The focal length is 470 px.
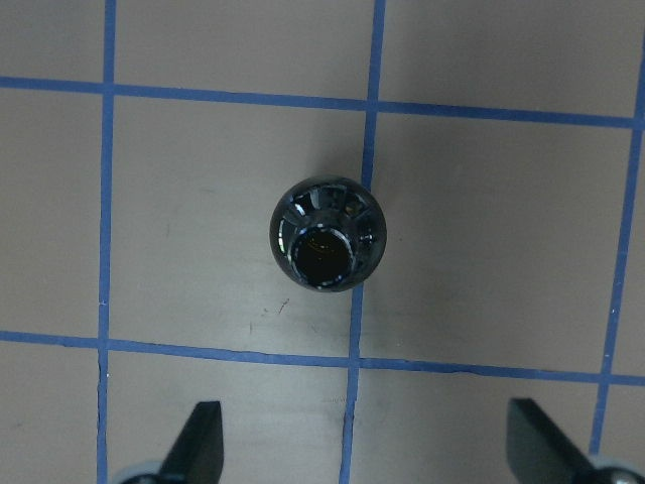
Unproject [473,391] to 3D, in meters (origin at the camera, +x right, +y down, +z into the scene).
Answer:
(0.140, 0.144, 0.446)

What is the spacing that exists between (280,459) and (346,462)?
64 millimetres

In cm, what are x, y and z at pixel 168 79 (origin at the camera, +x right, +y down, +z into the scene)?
(-14.1, -14.4, 41.5)

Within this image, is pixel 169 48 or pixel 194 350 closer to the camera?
pixel 169 48

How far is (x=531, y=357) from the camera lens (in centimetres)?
44.1

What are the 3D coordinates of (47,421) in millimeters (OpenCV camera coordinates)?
(-274, 178, 456)

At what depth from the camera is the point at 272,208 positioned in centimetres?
42.7

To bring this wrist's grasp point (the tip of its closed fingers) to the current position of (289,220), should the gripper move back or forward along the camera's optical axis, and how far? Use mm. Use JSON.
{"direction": "forward", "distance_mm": 104}

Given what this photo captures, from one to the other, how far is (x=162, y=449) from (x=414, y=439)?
0.247 metres

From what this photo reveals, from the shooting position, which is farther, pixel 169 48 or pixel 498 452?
pixel 498 452

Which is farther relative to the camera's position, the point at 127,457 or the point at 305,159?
the point at 127,457

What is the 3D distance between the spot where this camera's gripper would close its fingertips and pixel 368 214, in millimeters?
130

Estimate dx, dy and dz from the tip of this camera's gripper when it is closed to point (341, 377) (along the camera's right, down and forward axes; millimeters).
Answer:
(2, 72, 286)

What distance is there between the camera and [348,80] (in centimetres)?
41.2

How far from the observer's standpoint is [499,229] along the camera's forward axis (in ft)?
1.401

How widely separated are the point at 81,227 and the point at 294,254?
293 mm

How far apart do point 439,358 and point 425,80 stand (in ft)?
0.841

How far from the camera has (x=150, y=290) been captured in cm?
43.9

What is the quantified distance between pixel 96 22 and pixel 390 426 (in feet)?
1.504

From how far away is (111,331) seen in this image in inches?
17.48

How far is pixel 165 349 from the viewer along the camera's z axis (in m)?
0.445

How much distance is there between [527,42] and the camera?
1.333 feet

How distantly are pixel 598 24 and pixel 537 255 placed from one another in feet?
0.681

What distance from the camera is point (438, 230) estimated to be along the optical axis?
428 mm

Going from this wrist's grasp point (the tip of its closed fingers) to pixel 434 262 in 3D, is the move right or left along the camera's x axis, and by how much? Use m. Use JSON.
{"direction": "right", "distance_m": 0.088}
